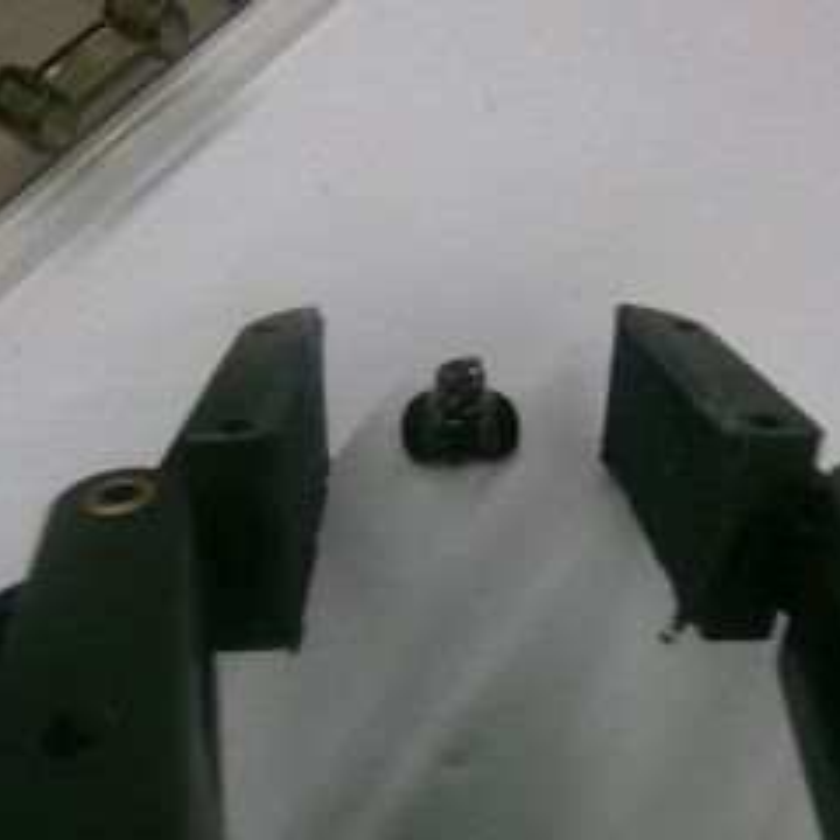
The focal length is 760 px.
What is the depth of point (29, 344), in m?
0.119
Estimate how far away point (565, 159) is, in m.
0.130
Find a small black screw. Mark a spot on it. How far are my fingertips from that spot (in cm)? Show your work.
Where the fingertips would meet: pixel (461, 387), depth ≈ 10.8 cm
Small black screw: pixel (460, 421), depth ≈ 10.7 cm
Ahead = object depth - fingertip depth = 10.7 - 10.8 = -0.1 cm
Right of the fingertips ≈ 0.0 cm
Down from the fingertips ≈ 0.5 cm
Straight-line distance = √(ahead² + right² + down²) = √((-0.1)² + 0.0² + 0.5²) = 0.5 cm
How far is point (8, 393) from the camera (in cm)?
11.5
